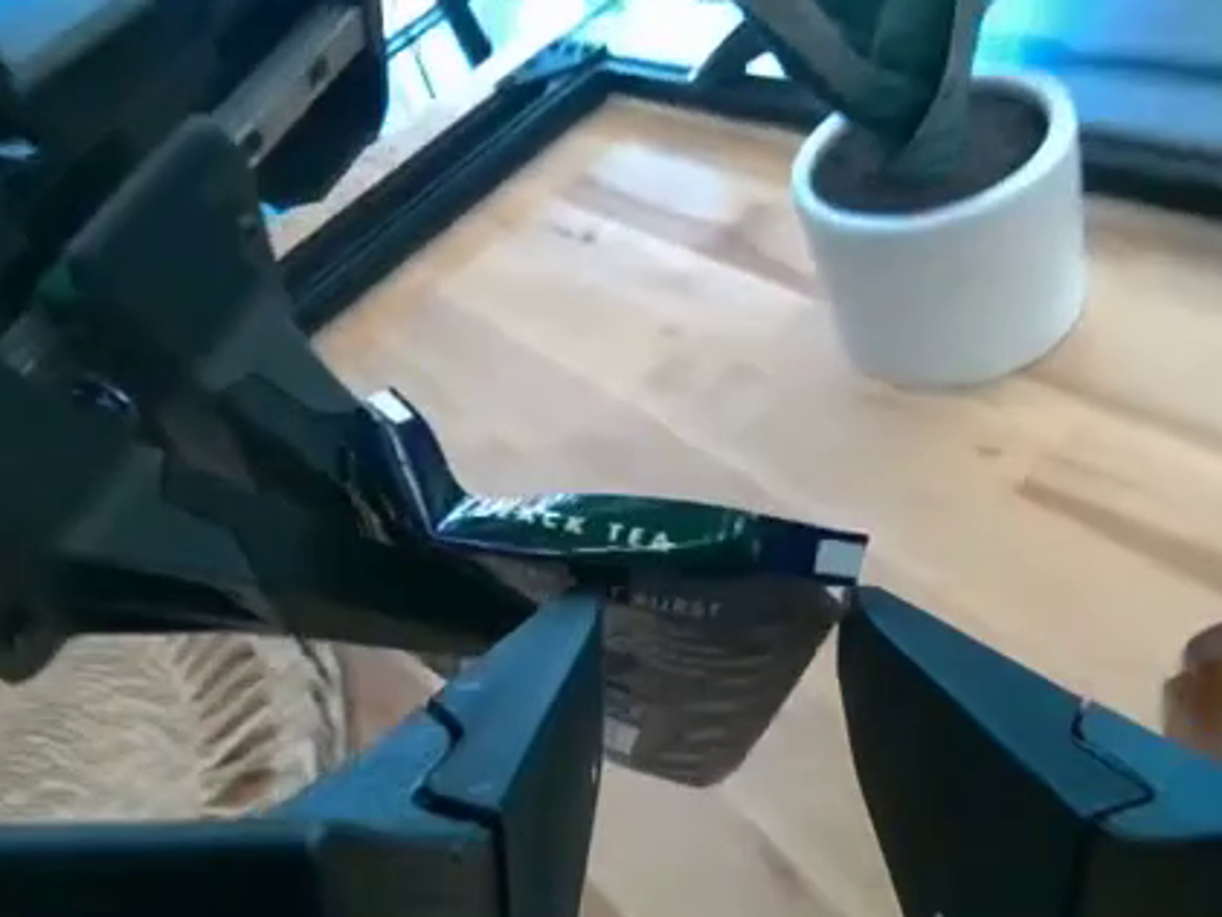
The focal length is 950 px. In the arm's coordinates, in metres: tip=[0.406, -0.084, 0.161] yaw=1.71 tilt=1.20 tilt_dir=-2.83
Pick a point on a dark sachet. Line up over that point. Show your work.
Dark sachet: pixel (674, 660)
Where the gripper would land: (742, 621)
Offset right in the image: about -0.012 m
Offset up in the image: about 0.004 m
Image right, in the arm's axes = (cos(yaw), sin(yaw)) = (cos(1.71), sin(1.71)) = (-0.139, 0.990)
Image up, in the arm's axes = (-sin(yaw), cos(yaw)) = (-0.990, -0.139)
Move = offset right * image right + offset up * image up = -0.012 * (-0.139, 0.990) + 0.004 * (-0.990, -0.139) = (-0.002, -0.012) m
Target = tip + move = (0.406, -0.084) + (-0.002, -0.012) = (0.404, -0.096) m
Distance to move = sqrt((-0.002)^2 + (-0.012)^2) = 0.012 m
Already lined up (within 0.02 m)? 0.012 < 0.02, so yes
